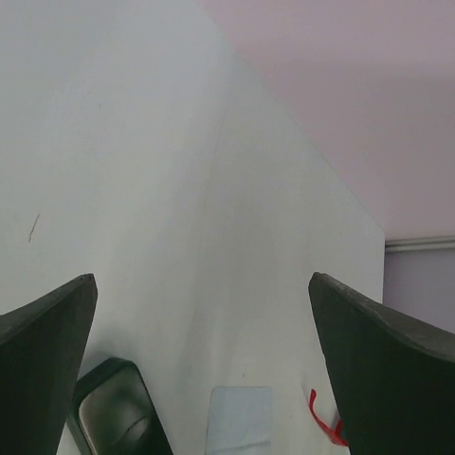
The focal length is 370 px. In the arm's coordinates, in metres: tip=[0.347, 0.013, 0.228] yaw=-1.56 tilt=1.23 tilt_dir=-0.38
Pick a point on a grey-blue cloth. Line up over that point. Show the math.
Grey-blue cloth: at (241, 414)
Going straight down, the gripper lands at: (9, 287)
Gap right in the picture ≈ 0.305 m
Gap up in the picture ≈ -0.163 m
Picture right, in the arm's axes = (cos(yaw), sin(yaw)) = (cos(-1.56), sin(-1.56)) = (0.011, -1.000)
Picture up, in the arm's axes = (-sin(yaw), cos(yaw)) = (1.000, 0.011)
Move = gap right × picture right + gap up × picture up = 0.305 × (0.011, -1.000) + (-0.163) × (1.000, 0.011) = (-0.160, -0.307) m
Target = tip + move = (0.347, 0.013) + (-0.160, -0.307) = (0.187, -0.294) m
Distance to move = √((-0.160)² + (-0.307)²) = 0.346 m
Lined up to begin with (within 0.02 m)? 0.346 ≥ 0.02, so no
